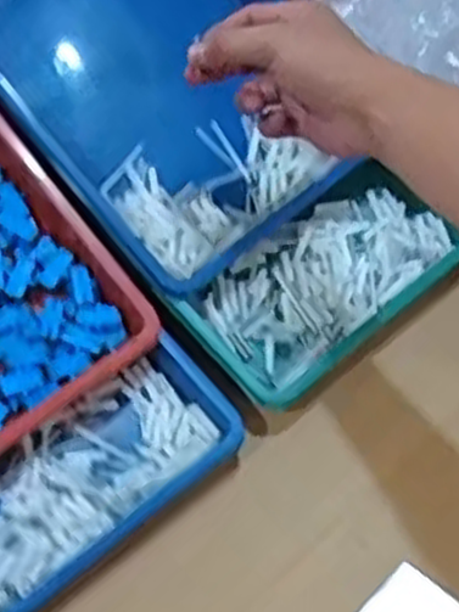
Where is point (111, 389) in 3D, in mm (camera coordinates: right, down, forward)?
(-85, 61, 667)

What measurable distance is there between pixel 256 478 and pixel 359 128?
0.825 ft

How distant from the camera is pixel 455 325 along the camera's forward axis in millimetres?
711

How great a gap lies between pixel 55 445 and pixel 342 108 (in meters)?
0.296

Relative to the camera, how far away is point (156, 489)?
24.77 inches

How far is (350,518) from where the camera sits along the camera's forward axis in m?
0.630

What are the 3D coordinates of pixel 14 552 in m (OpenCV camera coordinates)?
(-0.142, 0.163, 0.602)

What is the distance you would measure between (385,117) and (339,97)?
3.2 cm

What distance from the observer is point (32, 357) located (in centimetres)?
64.8

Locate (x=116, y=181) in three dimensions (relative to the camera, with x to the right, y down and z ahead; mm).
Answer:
(-83, -90, 703)

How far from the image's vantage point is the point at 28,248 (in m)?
0.670

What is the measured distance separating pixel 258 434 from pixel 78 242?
18.7 cm

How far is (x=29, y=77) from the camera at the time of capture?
71.9cm

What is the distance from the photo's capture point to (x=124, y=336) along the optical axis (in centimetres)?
65.8

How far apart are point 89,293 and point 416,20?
371 mm

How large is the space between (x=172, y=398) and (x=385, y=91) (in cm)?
26.0

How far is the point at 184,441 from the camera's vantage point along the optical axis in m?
0.646

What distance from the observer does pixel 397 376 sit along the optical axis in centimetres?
68.6
